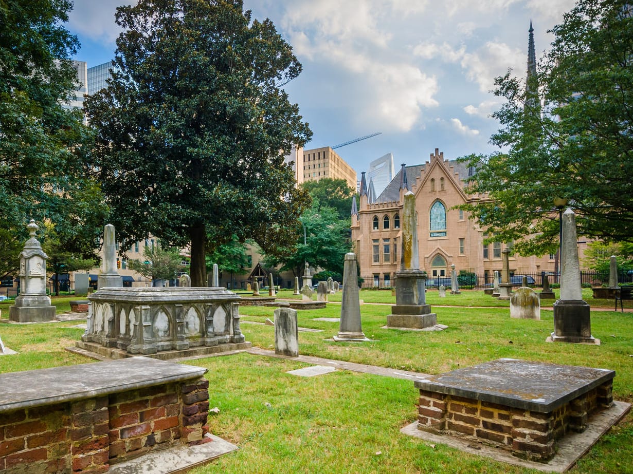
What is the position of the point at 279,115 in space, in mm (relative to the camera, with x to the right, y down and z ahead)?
(-1999, -6664, 22131)

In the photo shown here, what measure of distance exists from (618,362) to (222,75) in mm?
18572

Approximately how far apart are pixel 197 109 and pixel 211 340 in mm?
14594

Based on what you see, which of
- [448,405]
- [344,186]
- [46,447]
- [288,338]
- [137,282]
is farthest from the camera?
[344,186]

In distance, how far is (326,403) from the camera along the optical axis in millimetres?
5096

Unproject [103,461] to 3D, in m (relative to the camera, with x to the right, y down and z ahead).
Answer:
(-1.69, 1.79, 3.19)

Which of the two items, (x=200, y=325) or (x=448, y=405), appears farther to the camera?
(x=200, y=325)

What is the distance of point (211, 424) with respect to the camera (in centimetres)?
438

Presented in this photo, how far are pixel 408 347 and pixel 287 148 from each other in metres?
16.2

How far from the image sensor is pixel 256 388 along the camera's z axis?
19.0 feet

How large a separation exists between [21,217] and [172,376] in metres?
16.5

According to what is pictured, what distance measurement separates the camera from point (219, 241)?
23053mm

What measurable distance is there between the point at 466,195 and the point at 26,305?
151ft

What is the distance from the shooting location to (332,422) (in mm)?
4433

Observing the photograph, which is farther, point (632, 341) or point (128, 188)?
point (128, 188)

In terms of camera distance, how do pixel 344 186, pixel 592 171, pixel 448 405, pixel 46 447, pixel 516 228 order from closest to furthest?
pixel 46 447, pixel 448 405, pixel 592 171, pixel 516 228, pixel 344 186

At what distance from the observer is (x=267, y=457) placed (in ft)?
11.9

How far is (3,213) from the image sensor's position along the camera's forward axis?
51.3 feet

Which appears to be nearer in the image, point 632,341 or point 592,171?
point 632,341

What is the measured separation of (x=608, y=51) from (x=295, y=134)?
15777 mm

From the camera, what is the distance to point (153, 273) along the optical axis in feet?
134

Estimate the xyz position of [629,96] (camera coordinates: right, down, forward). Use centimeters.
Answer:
(1318, -591, 1724)

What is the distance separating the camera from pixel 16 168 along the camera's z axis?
17049 millimetres
